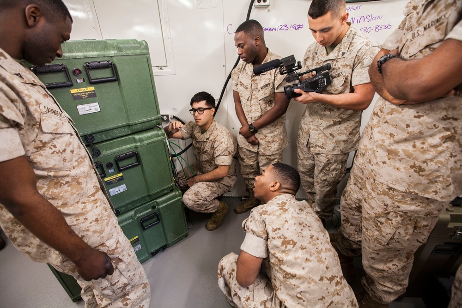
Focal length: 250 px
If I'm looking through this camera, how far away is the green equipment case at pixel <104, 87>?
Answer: 1.3 m
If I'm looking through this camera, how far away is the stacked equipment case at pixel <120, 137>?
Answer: 1.5 m
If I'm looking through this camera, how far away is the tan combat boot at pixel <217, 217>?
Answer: 2.1 m
